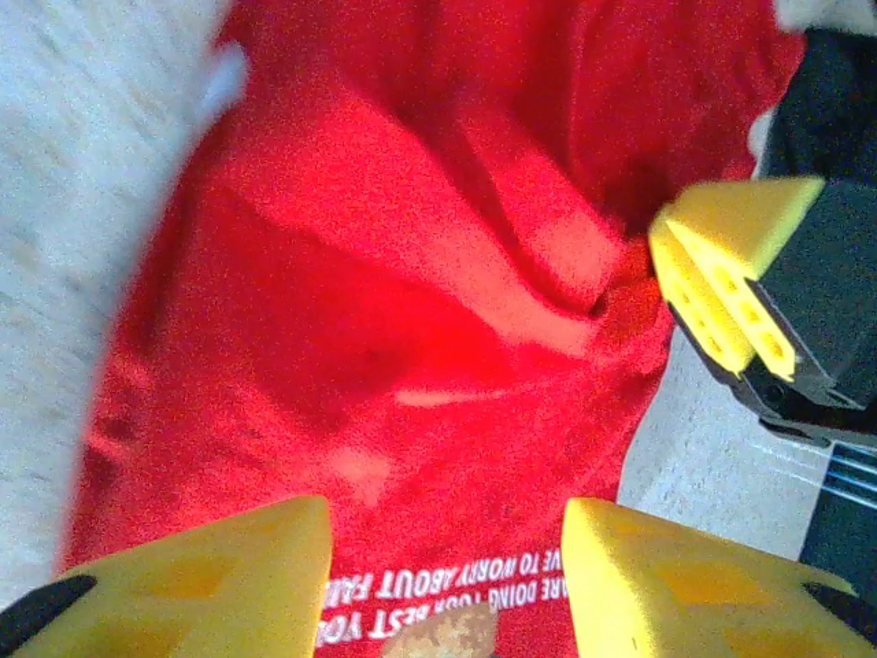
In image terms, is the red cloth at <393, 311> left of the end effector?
yes
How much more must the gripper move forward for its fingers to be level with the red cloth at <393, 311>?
~71 millimeters
